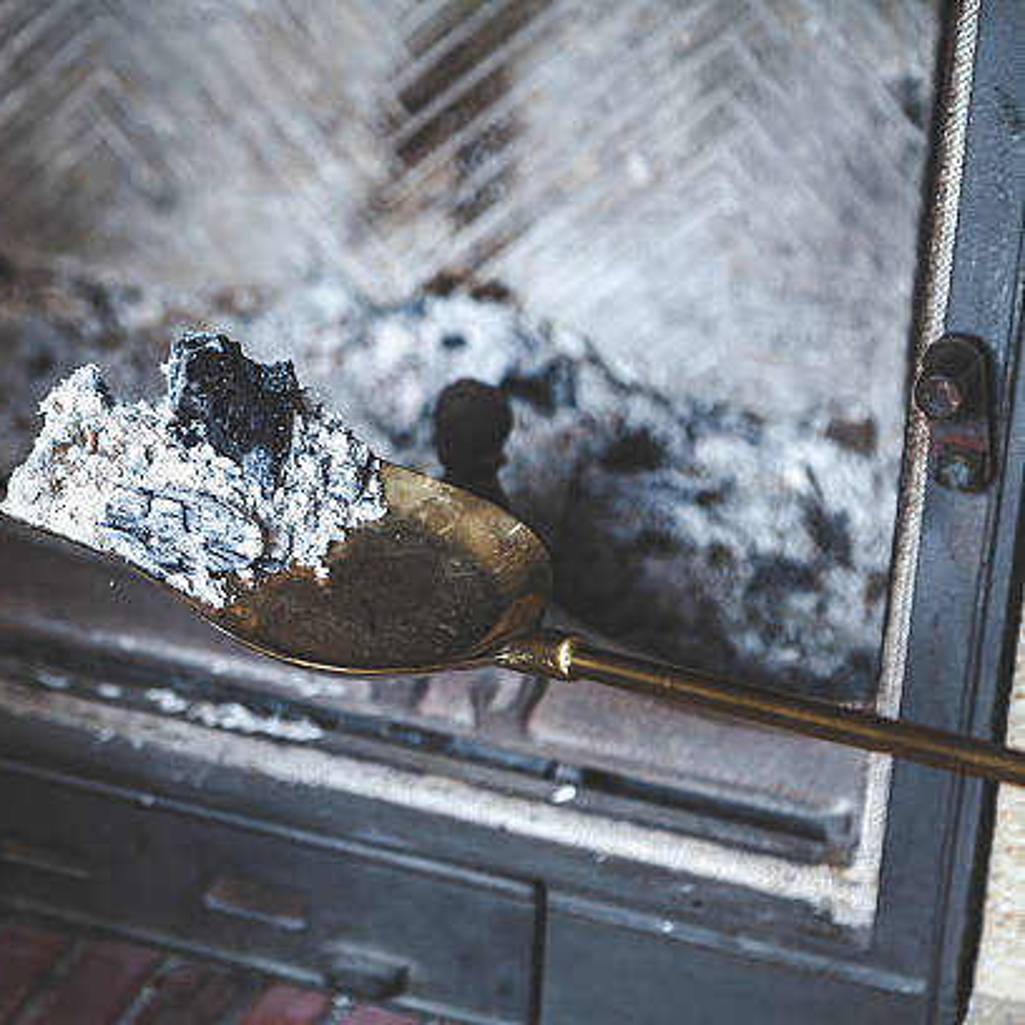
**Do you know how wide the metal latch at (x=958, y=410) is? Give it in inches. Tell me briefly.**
Edge to edge, the metal latch at (x=958, y=410) spans 1.1 inches.

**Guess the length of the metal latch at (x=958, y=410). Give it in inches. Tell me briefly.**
The true length of the metal latch at (x=958, y=410), not its pixel size, is 2.6 inches.

